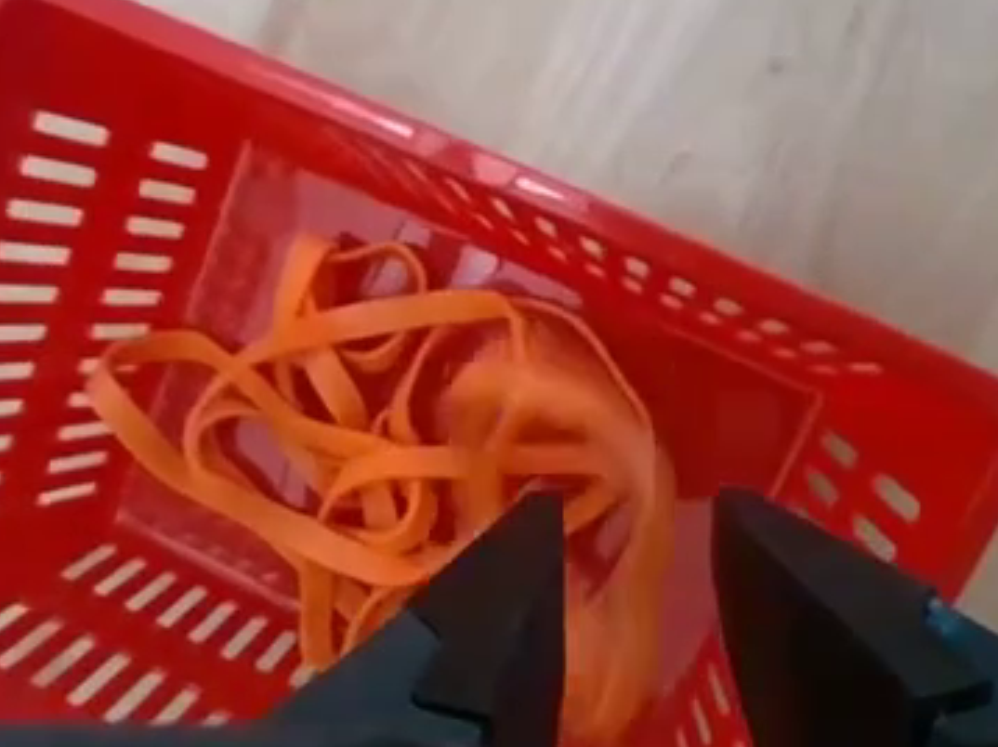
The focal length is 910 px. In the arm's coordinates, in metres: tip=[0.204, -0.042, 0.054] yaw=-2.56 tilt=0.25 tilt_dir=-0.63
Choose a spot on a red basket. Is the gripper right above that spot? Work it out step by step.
Red basket: at (29, 595)
Spot straight below the gripper: (632, 450)
Gap right in the image ≈ -0.109 m
Gap up in the image ≈ -0.026 m
Image right, in the arm's axes = (cos(yaw), sin(yaw)) = (cos(-2.56), sin(-2.56)) = (-0.836, -0.549)
Image up, in the arm's axes = (-sin(yaw), cos(yaw)) = (0.549, -0.836)
Move = gap right · image right + gap up · image up = -0.109 · (-0.836, -0.549) + (-0.026) · (0.549, -0.836) = (0.077, 0.082) m
New position = tip + move = (0.204, -0.042) + (0.077, 0.082) = (0.281, 0.040) m
Length of the move = √(0.077² + 0.082²) = 0.112 m
Lined up (within 0.02 m)? 0.112 ≥ 0.02, so no
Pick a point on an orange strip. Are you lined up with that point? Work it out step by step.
Orange strip: at (544, 416)
Spot straight below the gripper: (632, 450)
Gap right in the image ≈ -0.016 m
Gap up in the image ≈ 0.007 m
Image right, in the arm's axes = (cos(yaw), sin(yaw)) = (cos(-2.56), sin(-2.56)) = (-0.836, -0.549)
Image up, in the arm's axes = (-sin(yaw), cos(yaw)) = (0.549, -0.836)
Move = gap right · image right + gap up · image up = -0.016 · (-0.836, -0.549) + 0.007 · (0.549, -0.836) = (0.017, 0.003) m
New position = tip + move = (0.204, -0.042) + (0.017, 0.003) = (0.221, -0.039) m
Length of the move = √(0.017² + 0.003²) = 0.017 m
Lined up (within 0.02 m)? 0.017 < 0.02, so yes
